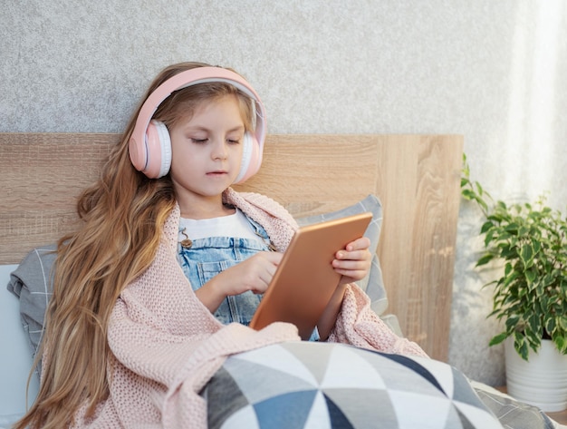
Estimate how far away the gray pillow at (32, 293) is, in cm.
135.1
